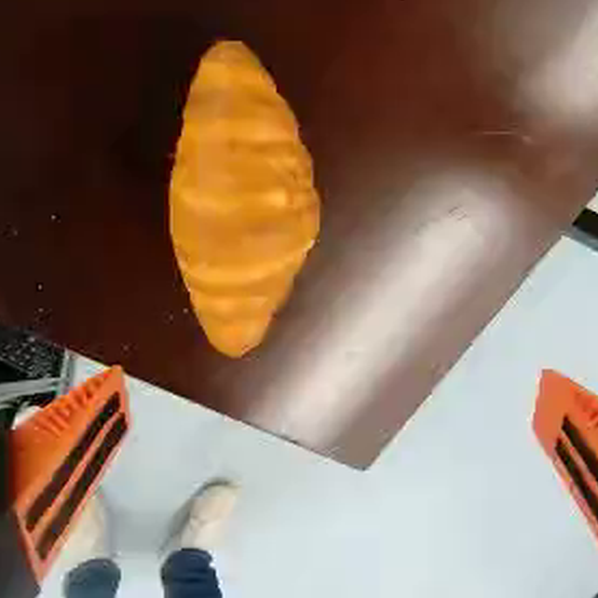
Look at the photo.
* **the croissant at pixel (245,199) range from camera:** 21.1 centimeters.
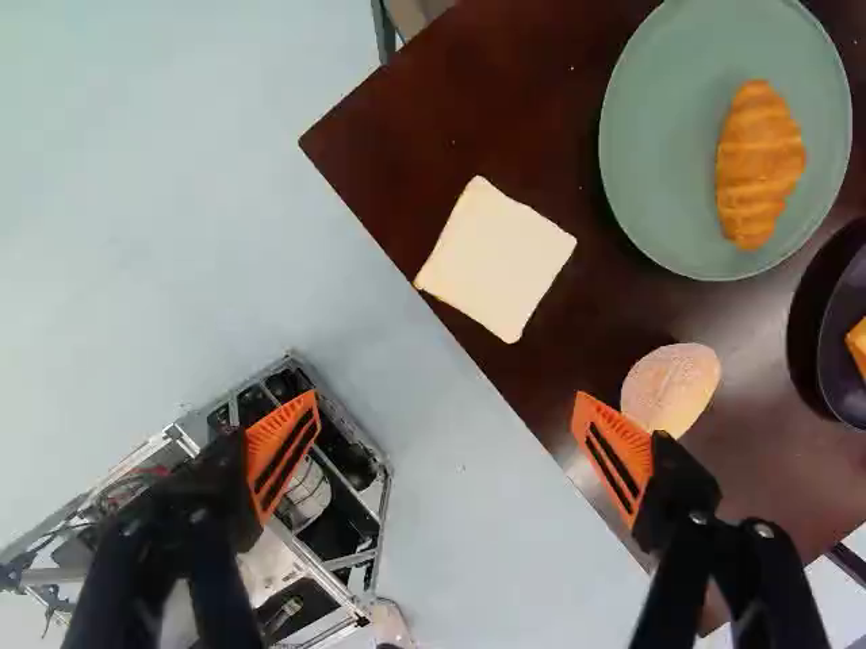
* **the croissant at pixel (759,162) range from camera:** 26.1 centimeters.
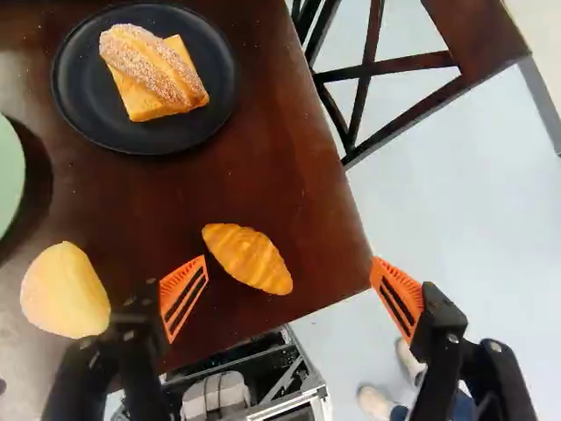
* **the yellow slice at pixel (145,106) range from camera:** 28.2 centimeters.
